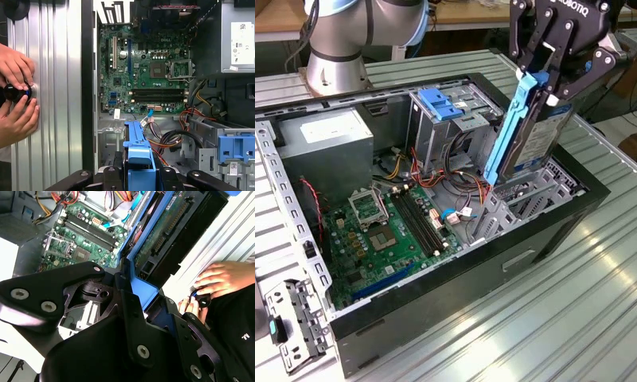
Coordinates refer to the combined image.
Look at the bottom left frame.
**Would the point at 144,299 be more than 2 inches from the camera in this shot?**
yes

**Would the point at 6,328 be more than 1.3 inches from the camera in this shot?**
yes

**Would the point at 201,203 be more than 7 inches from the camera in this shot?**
no

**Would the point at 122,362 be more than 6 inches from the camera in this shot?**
no

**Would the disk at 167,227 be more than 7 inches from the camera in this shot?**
no

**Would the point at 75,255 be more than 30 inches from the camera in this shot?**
no

